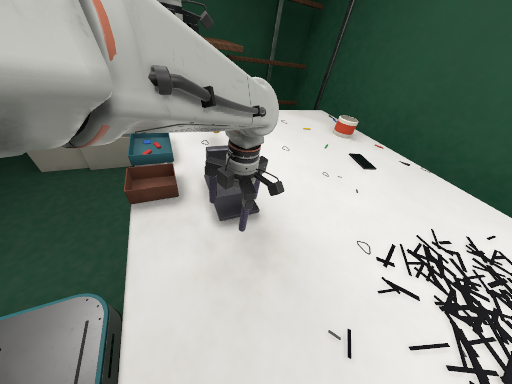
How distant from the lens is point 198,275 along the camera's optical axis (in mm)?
425

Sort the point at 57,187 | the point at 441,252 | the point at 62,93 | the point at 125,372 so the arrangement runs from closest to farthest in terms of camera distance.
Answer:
the point at 62,93 → the point at 125,372 → the point at 441,252 → the point at 57,187

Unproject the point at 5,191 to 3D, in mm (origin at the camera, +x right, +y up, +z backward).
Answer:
(-1931, 4, -1400)

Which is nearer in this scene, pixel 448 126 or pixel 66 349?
pixel 66 349

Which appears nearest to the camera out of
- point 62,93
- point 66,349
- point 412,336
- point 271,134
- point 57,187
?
point 62,93

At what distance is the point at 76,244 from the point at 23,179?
3.119 ft

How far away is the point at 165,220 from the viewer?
1.724 ft

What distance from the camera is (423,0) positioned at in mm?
1187

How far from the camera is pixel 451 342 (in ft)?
1.305

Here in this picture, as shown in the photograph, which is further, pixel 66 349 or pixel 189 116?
pixel 66 349

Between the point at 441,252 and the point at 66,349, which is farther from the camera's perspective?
the point at 66,349

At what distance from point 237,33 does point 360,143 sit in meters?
1.695

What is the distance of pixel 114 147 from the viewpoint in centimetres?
165.8

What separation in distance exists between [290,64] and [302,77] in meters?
0.329

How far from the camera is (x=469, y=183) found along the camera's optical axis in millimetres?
1136

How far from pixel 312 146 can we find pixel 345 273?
741mm

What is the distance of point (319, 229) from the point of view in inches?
23.02

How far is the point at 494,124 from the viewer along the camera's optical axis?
1.012 meters

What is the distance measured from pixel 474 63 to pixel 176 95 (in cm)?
174.0

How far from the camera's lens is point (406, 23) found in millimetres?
1284

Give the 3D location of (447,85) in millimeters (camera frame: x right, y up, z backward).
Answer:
(1215, 676, -1152)

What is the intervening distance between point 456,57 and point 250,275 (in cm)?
172.3

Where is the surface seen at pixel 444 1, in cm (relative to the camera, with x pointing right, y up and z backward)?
(114.7, 115.9, -110.5)
